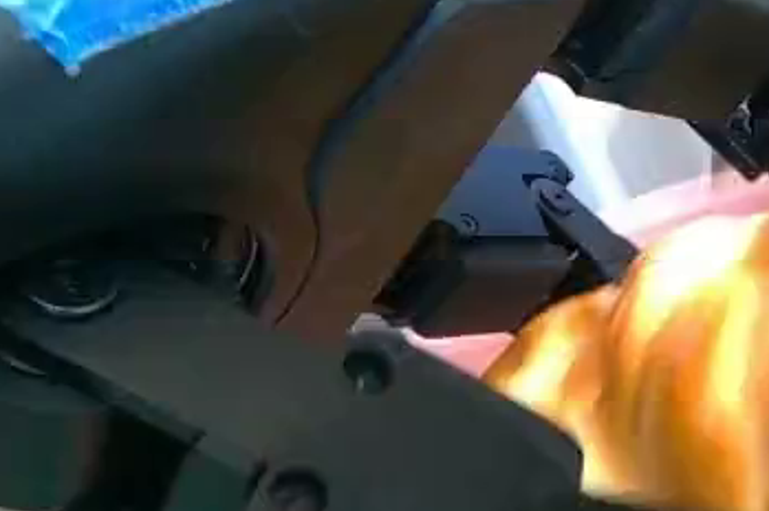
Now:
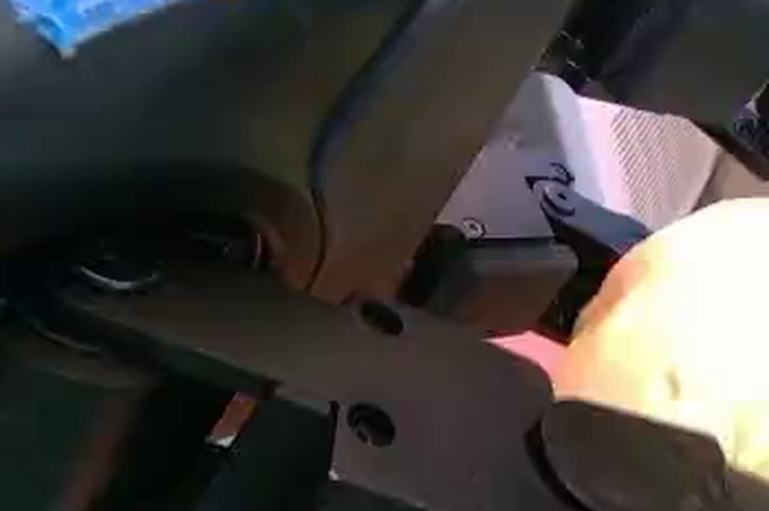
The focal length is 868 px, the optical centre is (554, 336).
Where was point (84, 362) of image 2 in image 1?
on the gripper
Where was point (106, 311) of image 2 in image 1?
on the gripper
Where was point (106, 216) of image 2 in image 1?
on the gripper
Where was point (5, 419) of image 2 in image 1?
on the gripper
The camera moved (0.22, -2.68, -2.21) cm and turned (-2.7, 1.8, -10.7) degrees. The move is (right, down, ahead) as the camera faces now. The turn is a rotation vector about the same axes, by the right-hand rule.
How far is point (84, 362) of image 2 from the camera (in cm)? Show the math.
Same point in image 1: it moves with the camera, so can't triangulate
Depth ≈ 5.8 cm
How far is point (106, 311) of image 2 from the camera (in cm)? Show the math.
Same point in image 1: it moves with the camera, so can't triangulate
Depth ≈ 5.7 cm
